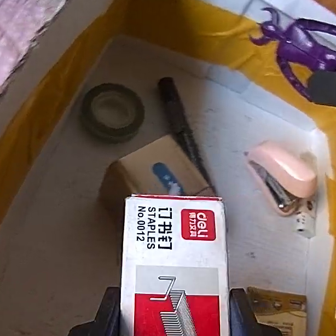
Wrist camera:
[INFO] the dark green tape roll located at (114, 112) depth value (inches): 9.7
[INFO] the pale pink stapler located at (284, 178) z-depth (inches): 9.6
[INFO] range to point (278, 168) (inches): 9.7
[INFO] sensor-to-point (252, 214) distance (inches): 10.1
